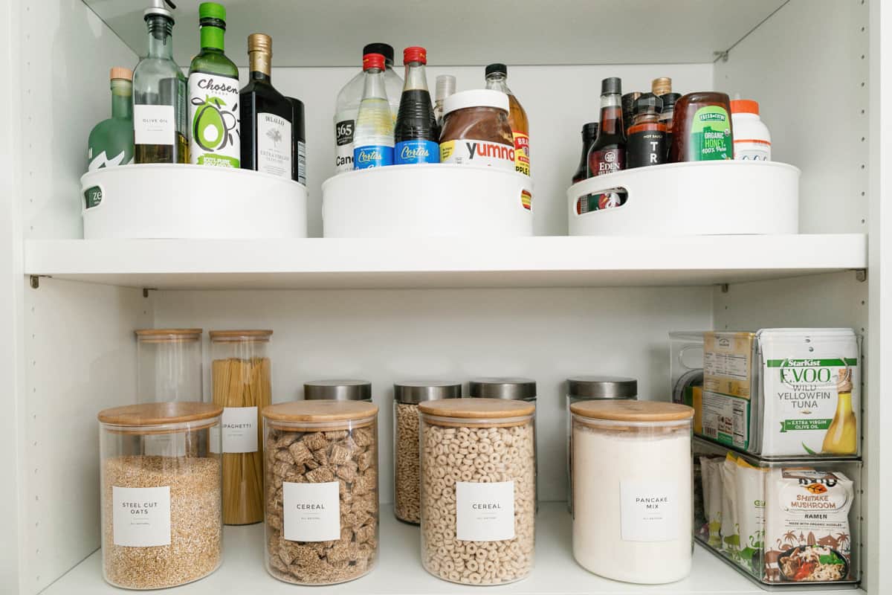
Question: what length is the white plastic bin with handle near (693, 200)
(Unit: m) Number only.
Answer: 0.278

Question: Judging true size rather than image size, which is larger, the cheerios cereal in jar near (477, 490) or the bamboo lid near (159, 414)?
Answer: cheerios cereal in jar

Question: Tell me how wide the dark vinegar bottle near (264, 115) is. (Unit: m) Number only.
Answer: 0.067

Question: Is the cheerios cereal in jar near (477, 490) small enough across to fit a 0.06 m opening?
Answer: no

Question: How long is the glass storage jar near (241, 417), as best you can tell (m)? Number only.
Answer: 0.279

